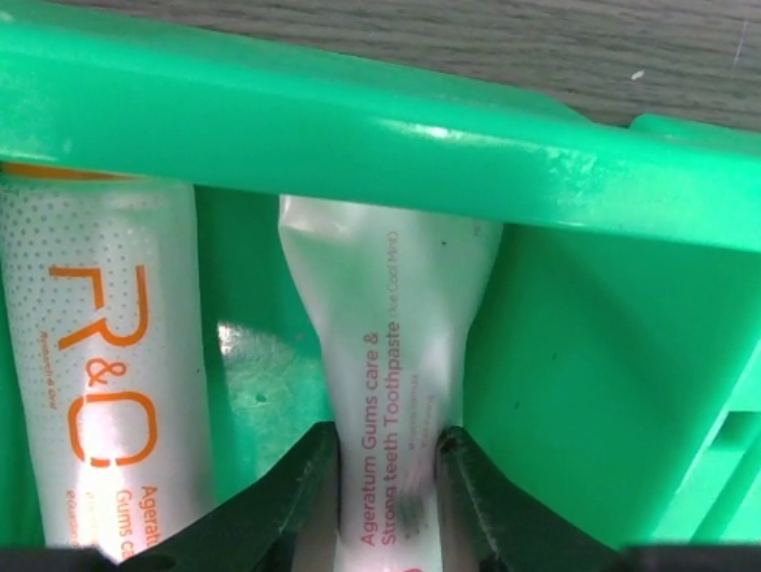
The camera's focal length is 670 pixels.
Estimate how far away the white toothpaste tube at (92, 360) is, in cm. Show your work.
Actual size ≈ 3.0 cm
Opposite edges: (16, 365), (202, 354)
Size in the image = √((202 - 16)² + (365 - 354)²) = 186 px
Depth = focal length × actual size / size in the image = 670 × 3.0 / 186 = 10.8 cm
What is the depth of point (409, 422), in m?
0.13
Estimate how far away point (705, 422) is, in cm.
9.0
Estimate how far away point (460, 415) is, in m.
0.14
